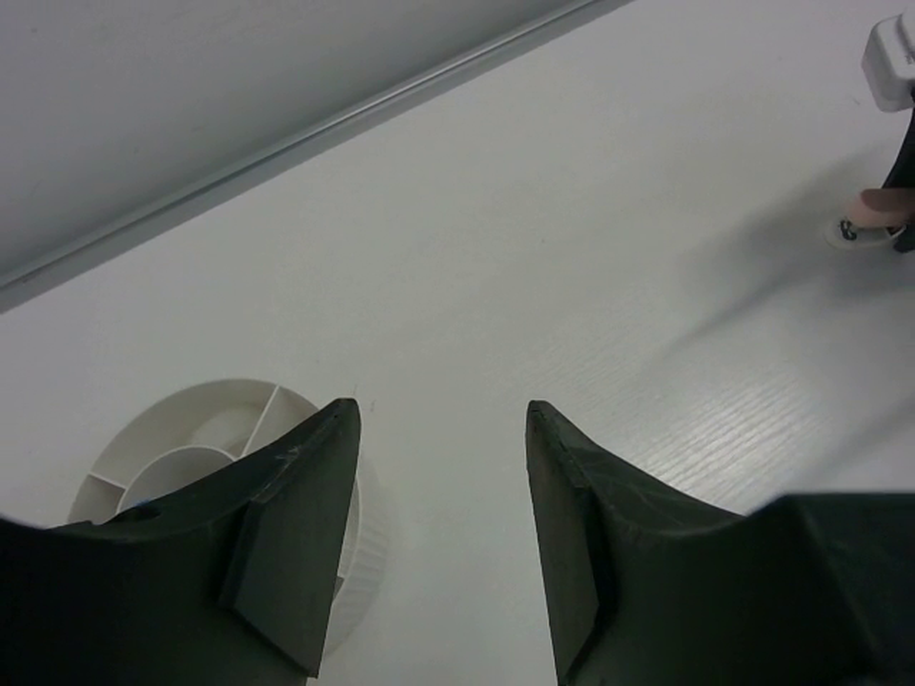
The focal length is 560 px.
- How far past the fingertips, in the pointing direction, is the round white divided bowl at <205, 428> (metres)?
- ~0.075 m
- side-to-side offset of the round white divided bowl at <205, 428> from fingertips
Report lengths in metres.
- 0.131 m to the left
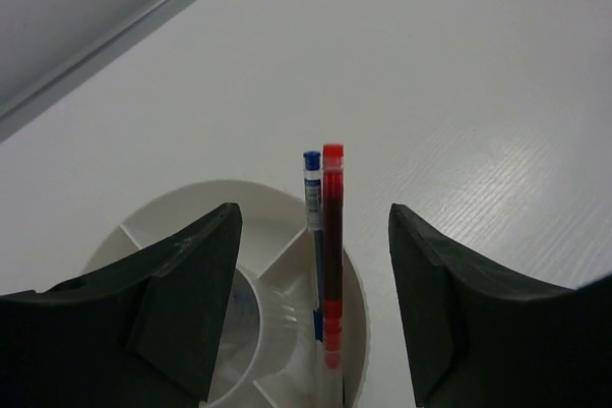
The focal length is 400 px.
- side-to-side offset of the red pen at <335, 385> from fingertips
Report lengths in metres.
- 0.010 m to the right
